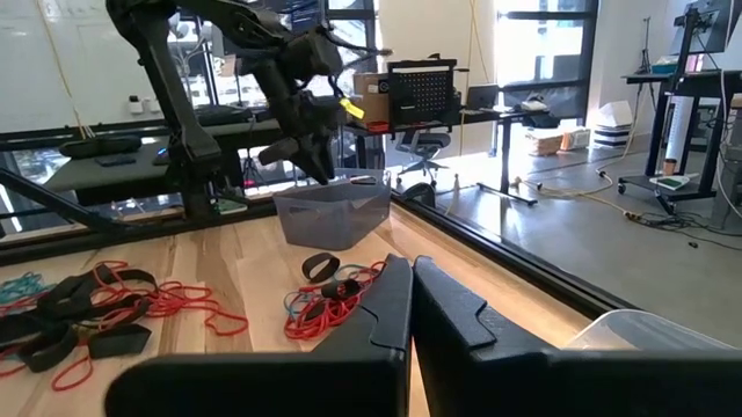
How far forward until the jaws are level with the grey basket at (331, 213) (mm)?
418

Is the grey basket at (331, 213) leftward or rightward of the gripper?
left

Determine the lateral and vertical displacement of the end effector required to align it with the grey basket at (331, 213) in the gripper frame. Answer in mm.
81 left, 142 down

